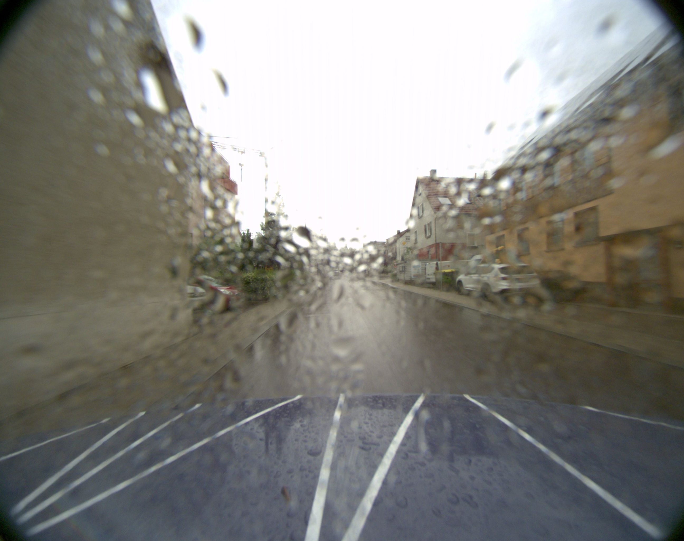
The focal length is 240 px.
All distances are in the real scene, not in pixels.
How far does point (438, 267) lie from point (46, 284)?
18.3 meters

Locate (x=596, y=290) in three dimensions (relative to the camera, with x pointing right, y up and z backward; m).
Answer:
(9.19, -0.64, -8.72)

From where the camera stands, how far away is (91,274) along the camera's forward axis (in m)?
3.49

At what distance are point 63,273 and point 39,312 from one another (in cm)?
53

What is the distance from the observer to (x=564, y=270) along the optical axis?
395 inches

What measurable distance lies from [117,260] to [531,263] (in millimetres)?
15344

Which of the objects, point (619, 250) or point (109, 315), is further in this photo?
point (619, 250)

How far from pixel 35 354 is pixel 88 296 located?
0.87m

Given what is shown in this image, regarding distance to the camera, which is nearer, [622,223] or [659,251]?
[659,251]

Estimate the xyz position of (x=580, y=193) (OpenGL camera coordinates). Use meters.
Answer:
(9.10, 3.05, -9.21)

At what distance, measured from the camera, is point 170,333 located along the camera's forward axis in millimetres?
5000

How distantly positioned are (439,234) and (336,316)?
19.0 meters

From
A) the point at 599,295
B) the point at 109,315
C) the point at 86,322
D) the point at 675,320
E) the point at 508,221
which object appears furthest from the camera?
the point at 508,221

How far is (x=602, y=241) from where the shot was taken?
8.19 metres

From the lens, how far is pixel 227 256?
15.2 m

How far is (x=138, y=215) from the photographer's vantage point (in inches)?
169

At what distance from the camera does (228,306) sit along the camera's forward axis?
31.2ft

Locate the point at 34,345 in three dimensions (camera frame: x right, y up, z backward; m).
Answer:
(-3.62, -0.85, -2.82)

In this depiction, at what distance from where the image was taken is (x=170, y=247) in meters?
5.09

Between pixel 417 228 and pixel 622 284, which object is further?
pixel 417 228

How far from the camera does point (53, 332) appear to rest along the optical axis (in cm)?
301

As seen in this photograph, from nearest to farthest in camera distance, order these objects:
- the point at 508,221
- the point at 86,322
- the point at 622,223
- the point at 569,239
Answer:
the point at 86,322
the point at 622,223
the point at 569,239
the point at 508,221

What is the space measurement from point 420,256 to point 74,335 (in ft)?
94.4
